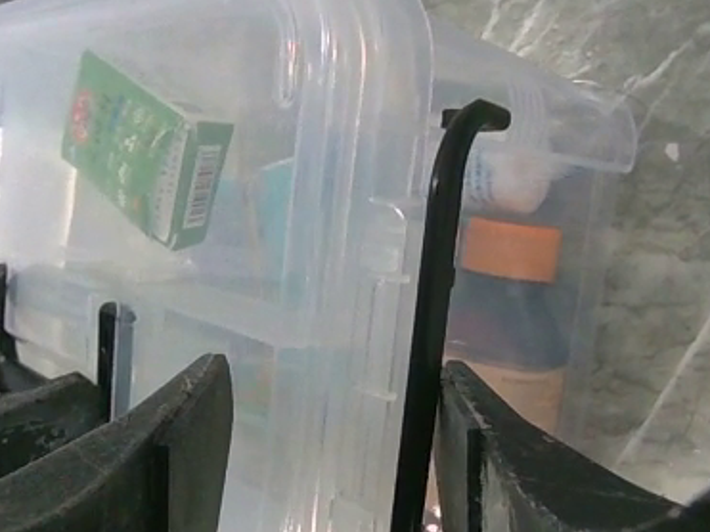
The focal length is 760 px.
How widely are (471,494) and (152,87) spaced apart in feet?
0.44

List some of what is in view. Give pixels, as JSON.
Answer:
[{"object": "black wire clip", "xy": [421, 402]}]

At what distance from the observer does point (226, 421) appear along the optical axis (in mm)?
143

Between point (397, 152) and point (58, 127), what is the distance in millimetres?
131

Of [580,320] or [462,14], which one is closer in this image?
[580,320]

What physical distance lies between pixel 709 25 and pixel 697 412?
111 millimetres

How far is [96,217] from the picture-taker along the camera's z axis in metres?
0.20

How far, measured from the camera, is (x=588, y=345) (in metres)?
0.24

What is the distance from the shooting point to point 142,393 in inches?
7.03

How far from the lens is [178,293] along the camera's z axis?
0.17 metres

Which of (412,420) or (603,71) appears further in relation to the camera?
(603,71)

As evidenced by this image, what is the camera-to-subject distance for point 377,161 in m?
0.14

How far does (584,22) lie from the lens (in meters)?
0.24

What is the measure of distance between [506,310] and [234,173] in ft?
0.32

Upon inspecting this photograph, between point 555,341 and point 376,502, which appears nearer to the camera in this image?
point 376,502

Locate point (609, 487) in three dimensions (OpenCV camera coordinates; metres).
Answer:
(0.027, 0.024, 0.080)

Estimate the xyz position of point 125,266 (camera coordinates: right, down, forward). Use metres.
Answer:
(-0.058, 0.000, 0.191)

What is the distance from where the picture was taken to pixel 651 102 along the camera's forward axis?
0.739 feet
